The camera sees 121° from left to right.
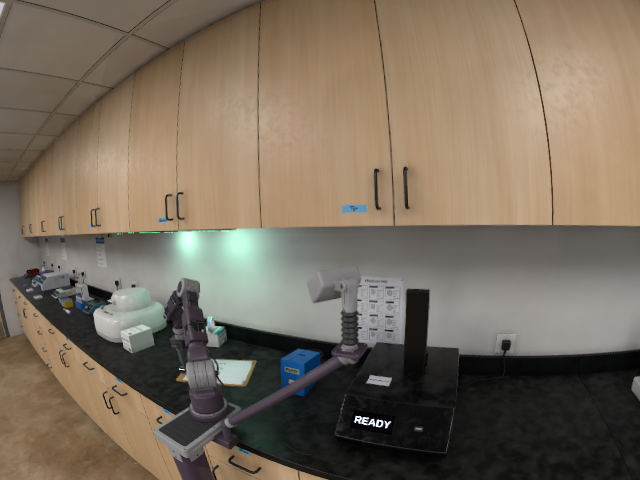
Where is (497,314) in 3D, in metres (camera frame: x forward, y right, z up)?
(1.002, 0.681, -0.286)

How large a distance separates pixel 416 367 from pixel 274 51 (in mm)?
1153

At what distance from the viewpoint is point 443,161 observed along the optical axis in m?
0.73

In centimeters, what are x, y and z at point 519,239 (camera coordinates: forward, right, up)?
(94.7, 73.2, 0.2)

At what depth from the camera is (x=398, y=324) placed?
46.30 inches

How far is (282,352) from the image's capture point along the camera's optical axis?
1397mm

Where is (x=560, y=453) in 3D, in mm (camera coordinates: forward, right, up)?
(499, 668, -593)

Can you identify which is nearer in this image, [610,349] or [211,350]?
[610,349]

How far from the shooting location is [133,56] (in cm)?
114.0

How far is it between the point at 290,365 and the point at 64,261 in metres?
3.52

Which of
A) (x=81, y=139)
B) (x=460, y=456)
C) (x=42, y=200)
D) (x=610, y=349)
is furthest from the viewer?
(x=42, y=200)

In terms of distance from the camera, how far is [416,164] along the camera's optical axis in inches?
30.10

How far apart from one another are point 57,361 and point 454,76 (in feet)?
10.55

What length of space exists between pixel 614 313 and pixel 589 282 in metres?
0.20

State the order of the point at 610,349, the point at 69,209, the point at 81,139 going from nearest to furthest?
the point at 610,349
the point at 81,139
the point at 69,209

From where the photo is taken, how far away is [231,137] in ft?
3.33

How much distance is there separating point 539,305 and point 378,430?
2.503ft

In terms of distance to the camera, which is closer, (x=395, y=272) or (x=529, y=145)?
(x=529, y=145)

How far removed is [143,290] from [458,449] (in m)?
1.79

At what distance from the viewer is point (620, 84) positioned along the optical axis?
0.46m

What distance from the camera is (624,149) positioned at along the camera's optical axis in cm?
49.5

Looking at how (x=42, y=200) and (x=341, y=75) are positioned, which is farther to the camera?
(x=42, y=200)

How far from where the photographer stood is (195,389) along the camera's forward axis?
2.461ft
